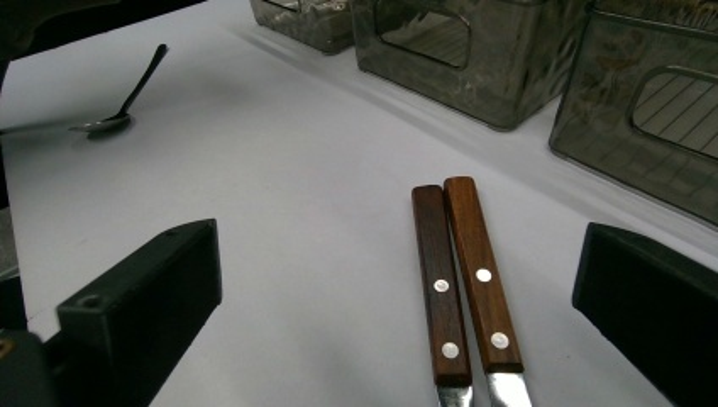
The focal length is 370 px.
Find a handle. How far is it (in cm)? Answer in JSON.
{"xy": [444, 317], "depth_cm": 13.8}
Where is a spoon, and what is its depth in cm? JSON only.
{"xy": [117, 121], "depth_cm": 28.5}
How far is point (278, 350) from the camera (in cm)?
14.8
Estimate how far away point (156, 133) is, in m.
0.278
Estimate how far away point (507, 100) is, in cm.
21.2
